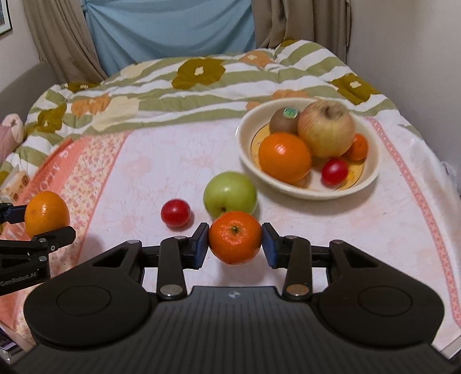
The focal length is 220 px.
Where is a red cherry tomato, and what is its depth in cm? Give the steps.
Position in the image: (175, 213)
Edges: (175, 199), (175, 227)
Size in pixels = 227 - 199 = 28 px
Actual size ~ 3.0 cm
Depth = focal length * actual size / size in pixels = 220 * 3.0 / 28 = 23.6 cm
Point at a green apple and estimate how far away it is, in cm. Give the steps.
Position in the image: (230, 193)
Edges: (202, 197), (256, 191)
Size in pixels = sqrt((256 - 202)**2 + (197 - 191)**2) = 54 px
Actual size ~ 5.4 cm
Depth = focal length * actual size / size in pixels = 220 * 5.4 / 54 = 22.0 cm
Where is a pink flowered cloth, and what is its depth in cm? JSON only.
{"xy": [317, 221], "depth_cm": 21.9}
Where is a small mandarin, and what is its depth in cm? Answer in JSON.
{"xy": [234, 236], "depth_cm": 12.1}
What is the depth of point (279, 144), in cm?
22.6
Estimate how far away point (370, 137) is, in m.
0.26
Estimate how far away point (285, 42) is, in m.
1.03
